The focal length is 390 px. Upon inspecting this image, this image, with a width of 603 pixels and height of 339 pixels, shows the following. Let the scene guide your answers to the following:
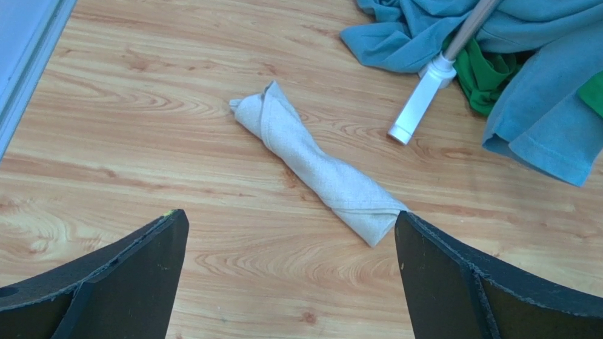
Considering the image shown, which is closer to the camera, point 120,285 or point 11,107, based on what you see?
point 120,285

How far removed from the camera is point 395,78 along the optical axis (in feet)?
2.086

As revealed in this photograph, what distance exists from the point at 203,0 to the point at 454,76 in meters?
0.423

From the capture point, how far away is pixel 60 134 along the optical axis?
44.9cm

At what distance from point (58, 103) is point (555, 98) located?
581 millimetres

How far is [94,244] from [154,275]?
338 mm

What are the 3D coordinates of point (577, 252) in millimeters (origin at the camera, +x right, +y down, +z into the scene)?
(384, 116, 550)

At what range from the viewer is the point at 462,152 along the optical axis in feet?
1.937

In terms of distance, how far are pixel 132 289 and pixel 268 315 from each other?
1.095ft

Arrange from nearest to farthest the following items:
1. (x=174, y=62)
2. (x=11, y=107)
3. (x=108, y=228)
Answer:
(x=108, y=228) → (x=11, y=107) → (x=174, y=62)

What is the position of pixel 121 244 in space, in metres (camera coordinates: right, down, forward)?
(-0.049, 0.020, 0.105)

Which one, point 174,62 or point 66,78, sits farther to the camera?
point 174,62

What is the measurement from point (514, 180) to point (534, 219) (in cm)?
6.2

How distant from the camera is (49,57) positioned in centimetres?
49.8

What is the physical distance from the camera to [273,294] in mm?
419

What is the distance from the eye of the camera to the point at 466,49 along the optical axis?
612 millimetres

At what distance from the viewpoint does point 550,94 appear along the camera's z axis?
17.69 inches

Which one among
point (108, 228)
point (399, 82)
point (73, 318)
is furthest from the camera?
point (399, 82)

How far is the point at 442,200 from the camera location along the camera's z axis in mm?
537

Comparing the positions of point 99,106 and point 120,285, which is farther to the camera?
point 99,106

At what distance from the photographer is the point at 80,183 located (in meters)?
0.427

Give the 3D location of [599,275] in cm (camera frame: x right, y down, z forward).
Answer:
(40.6, 14.5, 53.8)

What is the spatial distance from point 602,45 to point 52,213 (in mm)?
594
